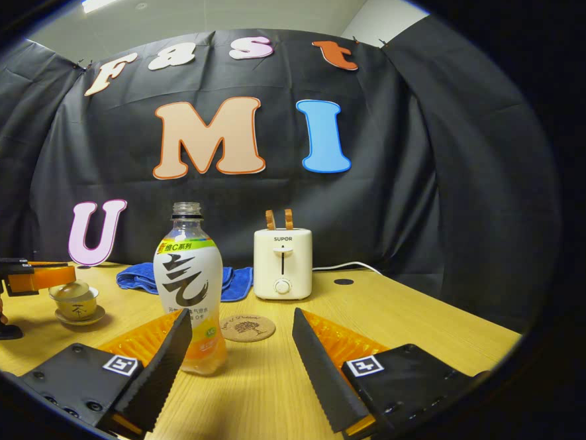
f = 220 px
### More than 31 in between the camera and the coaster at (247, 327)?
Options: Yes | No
No

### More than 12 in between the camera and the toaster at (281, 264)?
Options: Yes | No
Yes

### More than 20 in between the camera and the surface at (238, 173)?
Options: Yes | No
Yes

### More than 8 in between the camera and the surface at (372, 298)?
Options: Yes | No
Yes

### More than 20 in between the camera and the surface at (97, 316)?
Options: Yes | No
No

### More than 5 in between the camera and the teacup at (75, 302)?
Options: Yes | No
Yes

